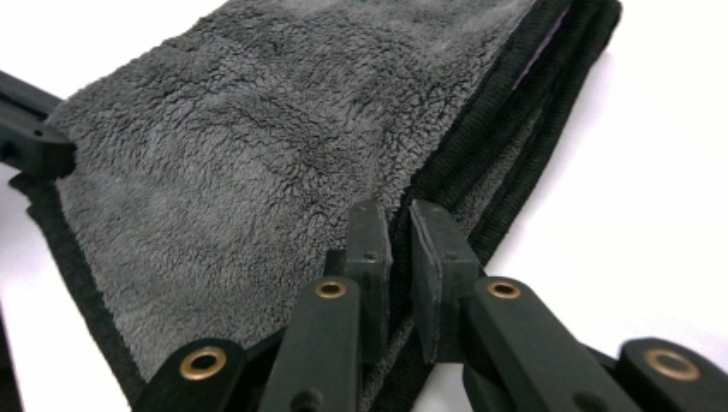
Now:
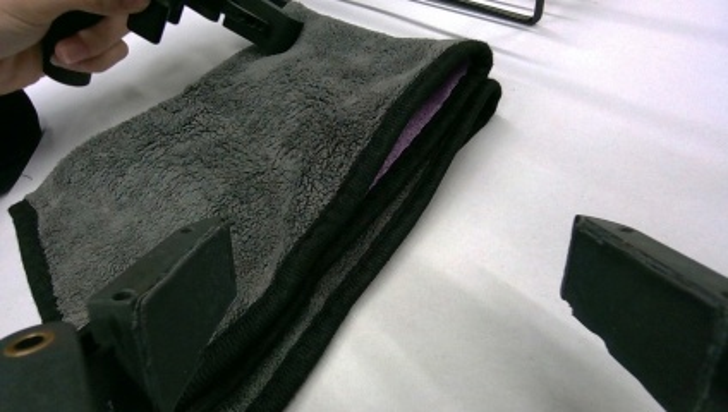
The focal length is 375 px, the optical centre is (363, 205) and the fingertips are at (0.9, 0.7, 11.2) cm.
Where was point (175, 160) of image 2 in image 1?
[213, 118]
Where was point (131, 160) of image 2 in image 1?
[149, 120]
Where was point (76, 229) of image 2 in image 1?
[108, 208]
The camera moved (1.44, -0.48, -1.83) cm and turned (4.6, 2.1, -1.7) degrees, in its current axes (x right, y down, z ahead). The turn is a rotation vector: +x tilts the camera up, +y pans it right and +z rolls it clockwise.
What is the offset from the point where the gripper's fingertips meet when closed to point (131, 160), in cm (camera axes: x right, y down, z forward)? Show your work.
In image 1: (149, 120)
Lens distortion: small
Corrected for the turn = (149, 120) rotated by (-4.6, -2.1, 1.7) degrees = (136, 143)
Shift in y = 143 - 160 = -17 px
Pixels from centre = 143 - 205 = -62 px
Depth = (focal length * move down - pixels from centre * move ahead) / shift = (375 * (-0.48) - (-62) * (-1.83)) / (-17) = (-180 - 113.46) / (-17) = -293.46 / (-17) = 17.3 cm
Right of the camera ≈ -10.9 cm
Down from the camera ≈ -2.1 cm
From the fingertips = (right, down, depth) - fingertips = (-10.9, -2.1, 17.3) - (0.9, 0.7, 11.2) = (-11.8, -2.8, 6.1) cm
Would closing now pinch that exact spot? no
